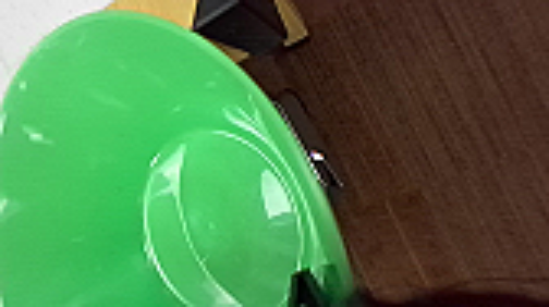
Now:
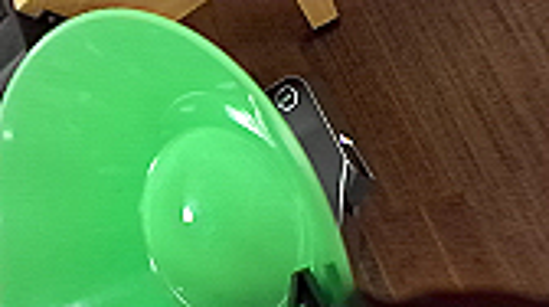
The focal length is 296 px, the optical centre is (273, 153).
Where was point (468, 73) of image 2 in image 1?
[424, 86]
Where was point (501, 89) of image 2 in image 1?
[451, 100]
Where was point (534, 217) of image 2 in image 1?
[476, 208]
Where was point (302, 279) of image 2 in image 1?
on the gripper
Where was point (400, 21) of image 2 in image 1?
[364, 37]
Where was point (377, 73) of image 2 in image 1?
[345, 85]
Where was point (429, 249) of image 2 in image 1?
[393, 237]
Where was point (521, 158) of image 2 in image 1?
[467, 159]
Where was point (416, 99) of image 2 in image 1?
[380, 109]
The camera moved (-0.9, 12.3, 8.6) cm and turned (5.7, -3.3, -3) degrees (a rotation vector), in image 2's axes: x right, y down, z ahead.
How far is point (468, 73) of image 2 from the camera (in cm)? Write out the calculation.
Match in image 1: (424, 86)
Lens distortion: small
With the camera's turn undone = (424, 86) rotated by (-5.7, 3.3, 3) degrees = (446, 123)
Disparity in y = 123 - 73 = 50 px
Pixels from centre = 123 - 153 = -30 px
Depth = (focal length · move down - pixels from centre · move ahead) / disparity = (296 · 12.3 - (-30) · 8.6) / 50 = (3640.8 - (-258)) / 50 = 3898.8 / 50 = 78.0 cm
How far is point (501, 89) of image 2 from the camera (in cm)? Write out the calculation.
Match in image 1: (451, 100)
Lens distortion: small
With the camera's turn undone = (451, 100) rotated by (-5.7, 3.3, 3) degrees = (475, 139)
Disparity in y = 139 - 89 = 50 px
Pixels from centre = 139 - 153 = -14 px
Depth = (focal length · move down - pixels from centre · move ahead) / disparity = (296 · 12.3 - (-14) · 8.6) / 50 = (3640.8 - (-120.4)) / 50 = 3761.2 / 50 = 75.2 cm
